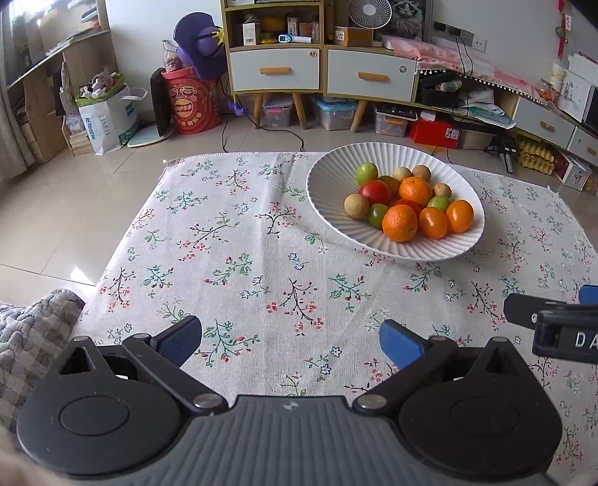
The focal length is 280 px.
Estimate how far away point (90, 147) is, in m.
1.192
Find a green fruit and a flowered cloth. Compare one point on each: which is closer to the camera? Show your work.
Green fruit: pixel (376, 213), depth ≈ 27.0 cm
Flowered cloth: pixel (229, 243), depth ≈ 29.9 cm
Depths: 27.0 < 29.9
Closer to the camera: green fruit
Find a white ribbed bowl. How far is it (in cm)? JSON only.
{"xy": [331, 178], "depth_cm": 31.7}
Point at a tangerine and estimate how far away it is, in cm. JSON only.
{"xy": [399, 223], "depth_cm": 24.1}
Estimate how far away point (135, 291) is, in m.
0.261
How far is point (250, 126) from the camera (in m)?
1.191
